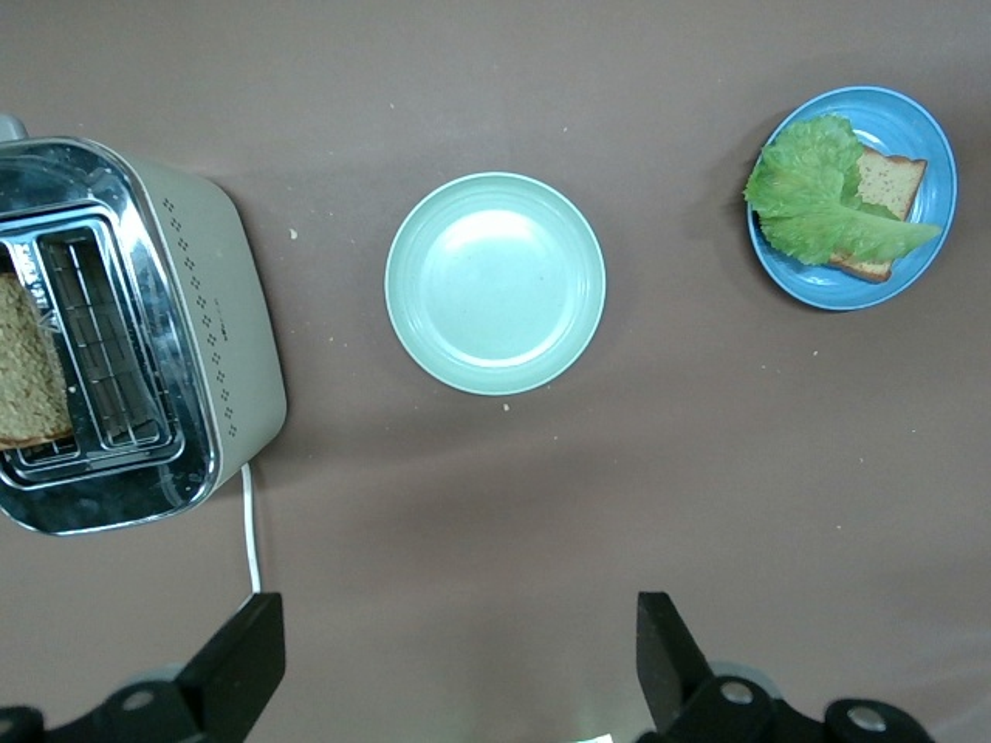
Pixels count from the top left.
Query: Should a person facing the camera turn left to look at the toaster near (129, 254)?
[A] yes [B] no
Result: [B]
Query: Nudging the toaster near (129, 254) sideways with fingers on its left side in the camera's view: away from the gripper or toward the gripper?
[A] away from the gripper [B] toward the gripper
Result: [B]
